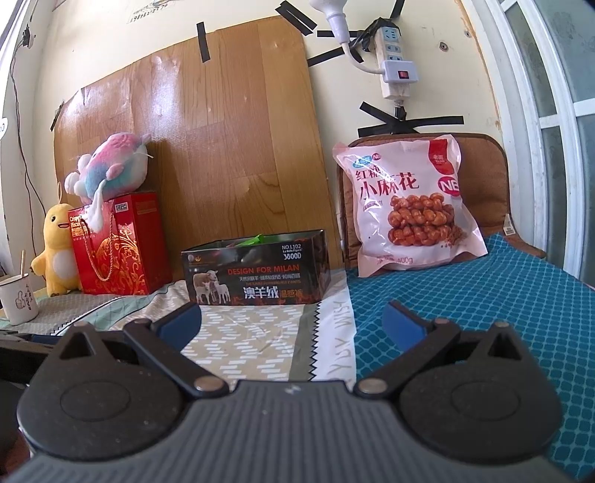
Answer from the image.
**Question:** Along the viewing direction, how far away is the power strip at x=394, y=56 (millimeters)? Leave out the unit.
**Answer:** 408

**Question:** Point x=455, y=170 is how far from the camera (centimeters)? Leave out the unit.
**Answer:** 40.2

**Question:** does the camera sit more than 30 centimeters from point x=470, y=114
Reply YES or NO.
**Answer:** YES

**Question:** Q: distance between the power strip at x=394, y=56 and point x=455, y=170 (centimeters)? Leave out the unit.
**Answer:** 24.0

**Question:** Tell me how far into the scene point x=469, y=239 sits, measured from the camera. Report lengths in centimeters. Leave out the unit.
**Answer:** 36.7

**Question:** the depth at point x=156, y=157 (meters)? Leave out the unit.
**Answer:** 0.534

